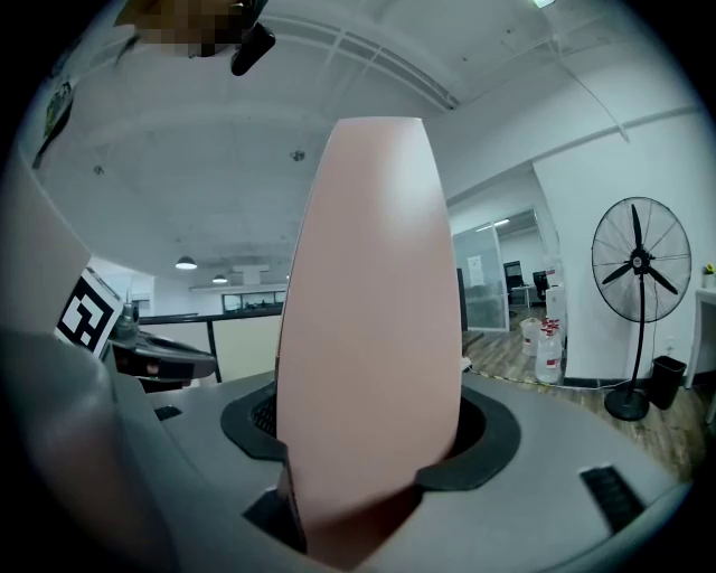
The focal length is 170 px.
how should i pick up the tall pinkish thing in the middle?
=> grip it gently by its sides and keep it upright
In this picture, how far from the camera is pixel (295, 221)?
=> 4.019 m
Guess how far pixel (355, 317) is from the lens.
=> 0.070 m
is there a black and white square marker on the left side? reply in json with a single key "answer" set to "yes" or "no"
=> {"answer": "yes"}
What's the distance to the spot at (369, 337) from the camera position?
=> 0.069 m
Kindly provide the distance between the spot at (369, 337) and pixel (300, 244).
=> 0.055 m
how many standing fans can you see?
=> just one
